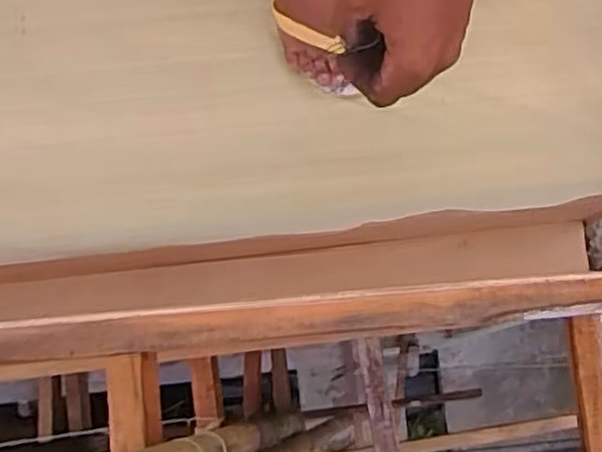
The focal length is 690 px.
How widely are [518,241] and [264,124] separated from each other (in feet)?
1.632

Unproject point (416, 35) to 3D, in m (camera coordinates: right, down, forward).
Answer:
(0.066, -0.108, 0.385)

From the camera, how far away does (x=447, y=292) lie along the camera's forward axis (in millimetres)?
751

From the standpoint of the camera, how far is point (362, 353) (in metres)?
1.131

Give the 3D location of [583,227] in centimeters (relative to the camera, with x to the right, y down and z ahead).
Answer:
(48.8, 0.3, 113.4)

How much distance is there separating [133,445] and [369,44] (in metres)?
0.545

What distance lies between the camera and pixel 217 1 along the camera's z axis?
1.279m

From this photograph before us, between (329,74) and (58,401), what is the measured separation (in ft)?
5.256

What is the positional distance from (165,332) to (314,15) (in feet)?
1.398

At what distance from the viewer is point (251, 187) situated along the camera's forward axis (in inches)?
48.67

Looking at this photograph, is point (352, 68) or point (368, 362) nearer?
point (352, 68)

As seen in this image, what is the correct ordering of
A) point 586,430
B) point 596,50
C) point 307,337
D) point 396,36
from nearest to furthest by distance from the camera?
point 396,36 → point 307,337 → point 596,50 → point 586,430

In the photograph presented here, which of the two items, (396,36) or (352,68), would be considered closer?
(396,36)

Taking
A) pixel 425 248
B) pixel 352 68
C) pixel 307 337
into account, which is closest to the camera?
pixel 352 68

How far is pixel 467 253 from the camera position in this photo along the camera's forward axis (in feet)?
3.967

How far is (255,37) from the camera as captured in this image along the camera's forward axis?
1.277 metres

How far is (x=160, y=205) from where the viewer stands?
4.078ft

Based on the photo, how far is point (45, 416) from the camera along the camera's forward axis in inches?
84.29

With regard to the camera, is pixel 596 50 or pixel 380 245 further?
pixel 380 245

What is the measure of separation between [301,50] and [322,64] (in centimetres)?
3.4

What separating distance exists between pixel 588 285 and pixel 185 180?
2.446 ft

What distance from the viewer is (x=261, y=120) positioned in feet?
4.104

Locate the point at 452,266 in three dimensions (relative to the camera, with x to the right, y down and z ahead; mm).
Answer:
(275, 72, 1214)
